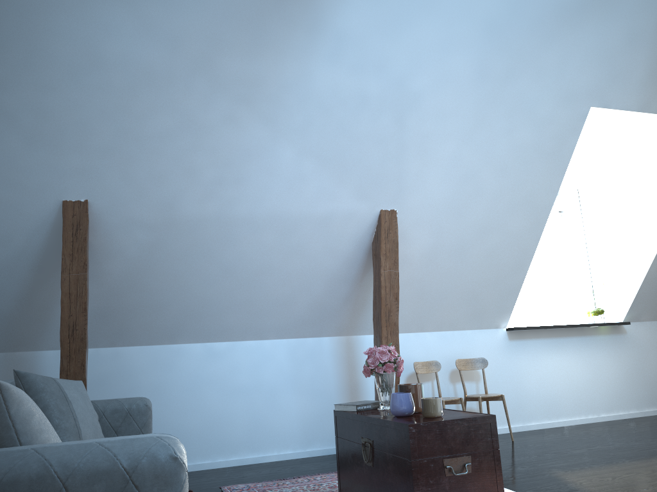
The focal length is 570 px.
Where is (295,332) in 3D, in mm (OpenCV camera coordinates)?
(-274, 722, 4722)

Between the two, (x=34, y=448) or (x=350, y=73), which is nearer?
(x=34, y=448)

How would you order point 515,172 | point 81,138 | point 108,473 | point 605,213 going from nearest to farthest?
point 108,473 → point 81,138 → point 515,172 → point 605,213

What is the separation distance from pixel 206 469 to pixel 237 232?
182 cm

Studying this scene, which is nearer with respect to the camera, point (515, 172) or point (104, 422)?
point (104, 422)

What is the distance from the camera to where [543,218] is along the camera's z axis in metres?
4.89

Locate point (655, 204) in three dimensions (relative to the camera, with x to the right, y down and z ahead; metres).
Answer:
(3.20, -0.41, 5.56)

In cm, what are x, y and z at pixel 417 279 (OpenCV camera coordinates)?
(75, 29, 482)

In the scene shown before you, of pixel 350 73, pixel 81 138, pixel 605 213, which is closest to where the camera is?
pixel 81 138

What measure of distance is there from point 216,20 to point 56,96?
40.9 inches

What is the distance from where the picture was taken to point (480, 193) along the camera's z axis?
4.57m

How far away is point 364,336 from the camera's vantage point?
4958 mm

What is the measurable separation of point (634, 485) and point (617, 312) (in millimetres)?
3284

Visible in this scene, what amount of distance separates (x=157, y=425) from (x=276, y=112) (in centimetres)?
248

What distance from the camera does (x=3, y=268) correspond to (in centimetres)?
374

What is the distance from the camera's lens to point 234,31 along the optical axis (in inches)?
135

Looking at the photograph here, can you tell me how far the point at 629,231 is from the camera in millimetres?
5847

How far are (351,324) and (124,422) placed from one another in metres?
2.13

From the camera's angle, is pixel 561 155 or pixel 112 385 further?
pixel 561 155

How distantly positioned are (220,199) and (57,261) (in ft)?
3.81

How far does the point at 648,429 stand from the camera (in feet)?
16.2

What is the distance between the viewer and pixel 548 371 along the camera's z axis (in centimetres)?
551

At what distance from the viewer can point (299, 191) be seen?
4.09 meters
